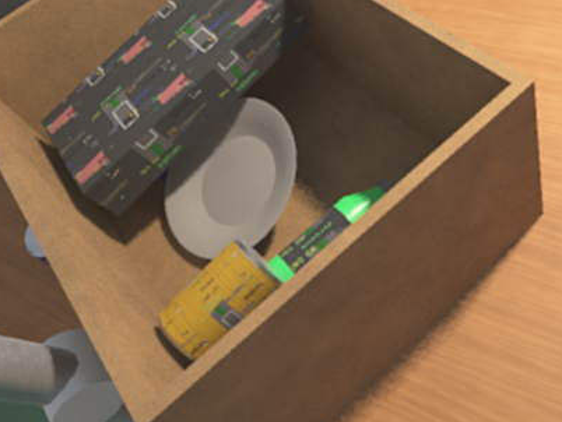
**Is the box near (171, 81) out past 34 centimetres from the camera? (yes/no)**
yes

**Give me the range from the camera to the plate near (232, 179). No need to be exact. Spell it out.**
eighty-one centimetres

**Any idea how far the can near (218, 299) is from the box near (171, 81)? No need to be exact. Spell it out.**
thirty centimetres

